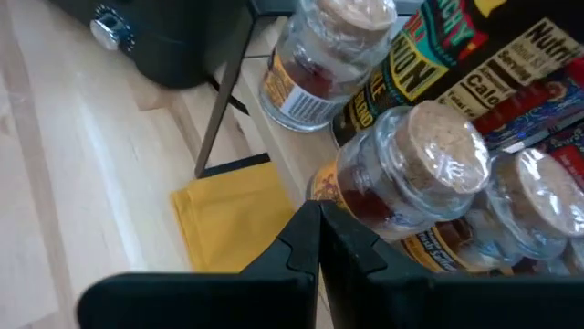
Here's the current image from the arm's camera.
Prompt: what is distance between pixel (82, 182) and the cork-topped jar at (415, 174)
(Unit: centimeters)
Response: 24.7 centimeters

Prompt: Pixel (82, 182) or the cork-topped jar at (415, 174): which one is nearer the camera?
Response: The cork-topped jar at (415, 174)

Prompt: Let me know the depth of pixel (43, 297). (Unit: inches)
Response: 7.5 inches

